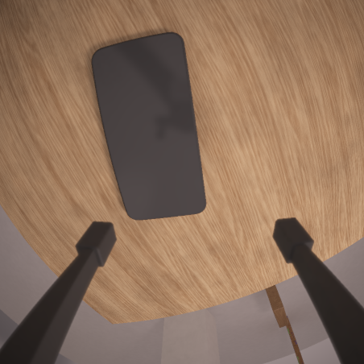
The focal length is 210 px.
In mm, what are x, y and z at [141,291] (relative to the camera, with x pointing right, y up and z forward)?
(-54, -148, 254)

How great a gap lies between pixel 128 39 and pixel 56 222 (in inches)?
8.02

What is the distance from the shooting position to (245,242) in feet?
0.70

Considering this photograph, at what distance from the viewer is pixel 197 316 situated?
5.425ft

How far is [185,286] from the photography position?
0.805 feet

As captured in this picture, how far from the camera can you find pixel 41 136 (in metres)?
0.17

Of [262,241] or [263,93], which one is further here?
[262,241]

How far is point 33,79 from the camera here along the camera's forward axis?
0.484 feet

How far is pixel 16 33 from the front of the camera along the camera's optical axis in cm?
12.6

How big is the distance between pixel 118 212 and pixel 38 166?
9.9 centimetres

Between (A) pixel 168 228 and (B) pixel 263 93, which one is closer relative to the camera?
(B) pixel 263 93

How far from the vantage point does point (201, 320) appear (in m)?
1.60

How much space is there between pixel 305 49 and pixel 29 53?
253 mm

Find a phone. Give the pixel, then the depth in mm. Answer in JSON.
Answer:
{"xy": [151, 126], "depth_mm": 158}

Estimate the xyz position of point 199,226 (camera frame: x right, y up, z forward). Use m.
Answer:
(0.017, -0.044, 0.205)

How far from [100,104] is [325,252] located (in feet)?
1.02

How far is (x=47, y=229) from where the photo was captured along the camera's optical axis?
0.711ft

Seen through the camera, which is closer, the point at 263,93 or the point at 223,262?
the point at 263,93
